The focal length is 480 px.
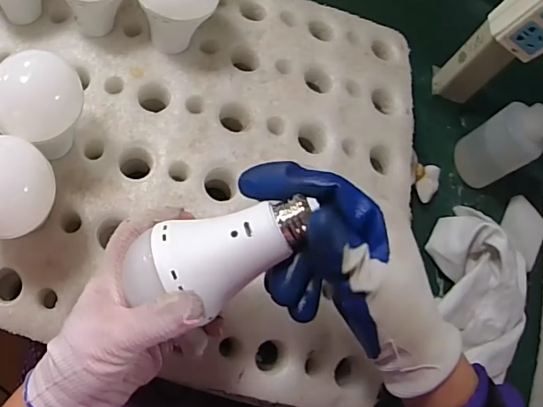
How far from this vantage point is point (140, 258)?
264mm

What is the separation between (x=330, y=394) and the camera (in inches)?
14.28

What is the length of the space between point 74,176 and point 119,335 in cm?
15.7

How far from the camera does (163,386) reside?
44.5 cm

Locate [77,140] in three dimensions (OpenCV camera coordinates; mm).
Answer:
(-151, -50, 354)

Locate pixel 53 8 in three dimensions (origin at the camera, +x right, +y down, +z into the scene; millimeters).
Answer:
(-190, -182, 381)

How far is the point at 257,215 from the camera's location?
0.264m

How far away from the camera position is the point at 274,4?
44.7 cm

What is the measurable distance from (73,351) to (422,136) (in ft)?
1.467

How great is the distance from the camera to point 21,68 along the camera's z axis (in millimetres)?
270

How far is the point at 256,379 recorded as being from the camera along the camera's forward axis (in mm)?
347

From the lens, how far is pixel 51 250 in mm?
325

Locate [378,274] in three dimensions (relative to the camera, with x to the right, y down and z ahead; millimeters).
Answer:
(57, 36, 246)

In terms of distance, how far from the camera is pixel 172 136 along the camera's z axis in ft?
1.230
